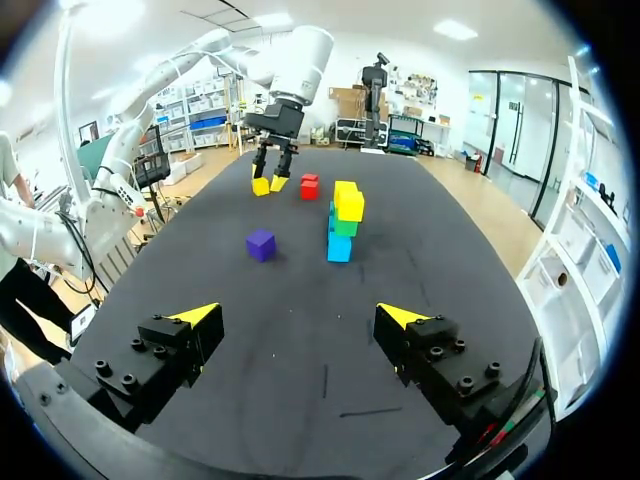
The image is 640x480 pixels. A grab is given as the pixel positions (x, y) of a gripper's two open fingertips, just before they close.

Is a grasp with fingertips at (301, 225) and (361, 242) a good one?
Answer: No

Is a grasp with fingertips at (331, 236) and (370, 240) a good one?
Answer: No

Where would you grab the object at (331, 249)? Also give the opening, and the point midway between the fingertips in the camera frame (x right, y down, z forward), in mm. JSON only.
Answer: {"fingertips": [[326, 210], [368, 215]], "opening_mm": 58, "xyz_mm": [56, -28, 285]}

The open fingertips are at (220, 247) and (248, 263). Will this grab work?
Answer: No

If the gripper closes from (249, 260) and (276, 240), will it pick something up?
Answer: Yes

